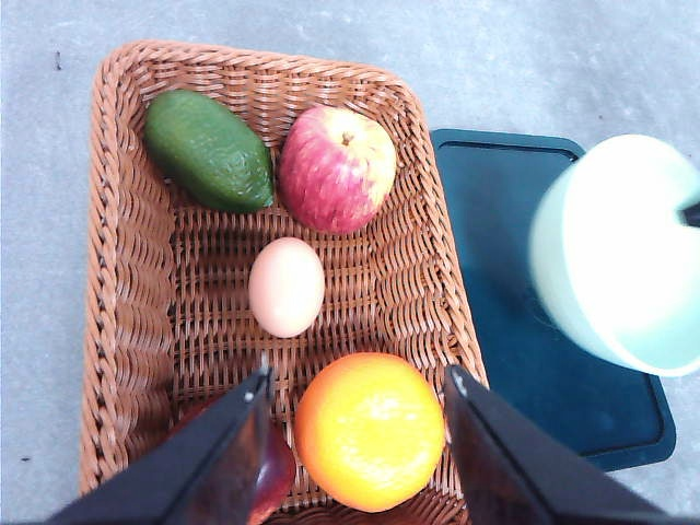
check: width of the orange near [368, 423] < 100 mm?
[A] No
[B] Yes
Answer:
[B]
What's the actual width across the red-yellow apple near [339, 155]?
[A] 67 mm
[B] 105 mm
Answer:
[A]
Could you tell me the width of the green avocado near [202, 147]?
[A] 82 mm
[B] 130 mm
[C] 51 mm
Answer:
[C]
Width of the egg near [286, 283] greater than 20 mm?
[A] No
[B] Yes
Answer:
[B]
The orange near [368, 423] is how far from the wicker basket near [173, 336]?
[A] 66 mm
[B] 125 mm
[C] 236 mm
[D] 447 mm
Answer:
[B]
